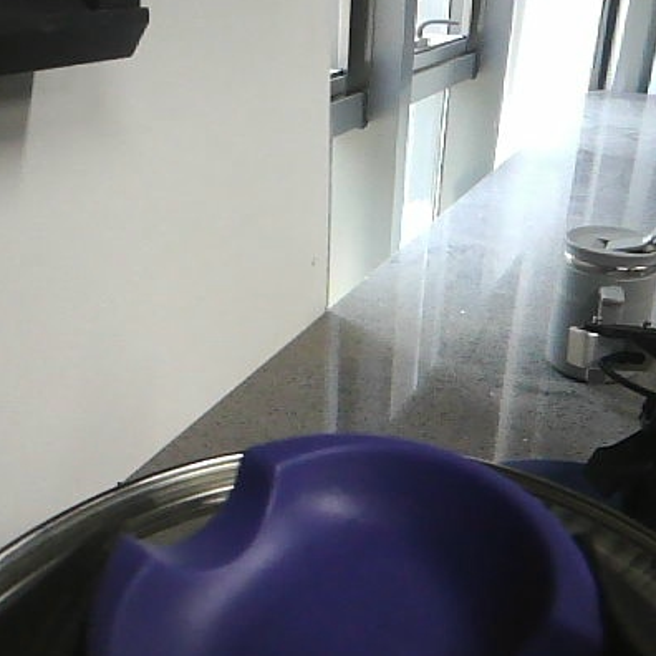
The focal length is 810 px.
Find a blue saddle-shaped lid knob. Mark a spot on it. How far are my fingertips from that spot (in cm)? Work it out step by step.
Where the fingertips would meet: pixel (336, 585), depth: about 11.6 cm
Blue saddle-shaped lid knob: pixel (380, 618), depth: about 9.7 cm
Forward = object depth - fingertip depth = 9.7 - 11.6 = -1.9 cm
Right of the fingertips: about 0.5 cm
Down from the fingertips: about -0.1 cm
Straight-line distance = sqrt(forward^2 + right^2 + down^2) = sqrt((-1.9)^2 + 0.5^2 + (-0.1)^2) = 2.0 cm
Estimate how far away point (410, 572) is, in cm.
10.3
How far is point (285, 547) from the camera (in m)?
0.102
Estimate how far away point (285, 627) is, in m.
0.095
